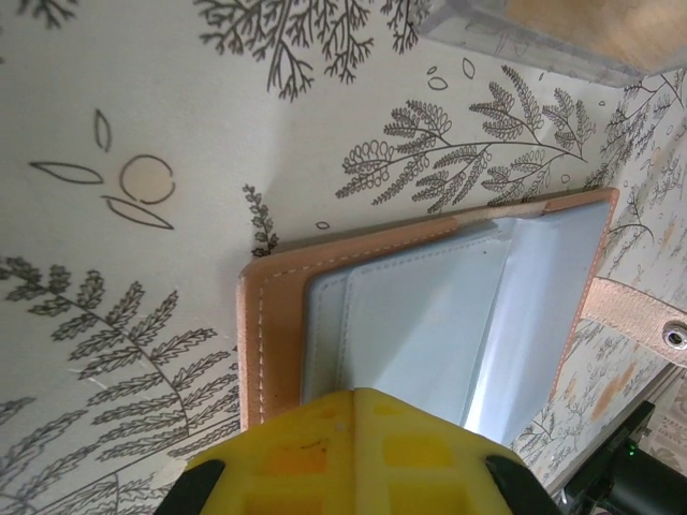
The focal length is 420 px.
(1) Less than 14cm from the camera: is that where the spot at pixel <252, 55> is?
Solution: yes
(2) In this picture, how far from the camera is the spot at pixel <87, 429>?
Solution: I'd estimate 6.8cm.
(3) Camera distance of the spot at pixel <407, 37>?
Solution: 8.0cm.
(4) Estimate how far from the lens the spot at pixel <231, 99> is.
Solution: 6.3cm, roughly.
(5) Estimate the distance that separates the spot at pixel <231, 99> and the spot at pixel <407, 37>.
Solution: I get 3.8cm.
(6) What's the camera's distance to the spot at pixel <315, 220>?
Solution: It's 8.2cm away.
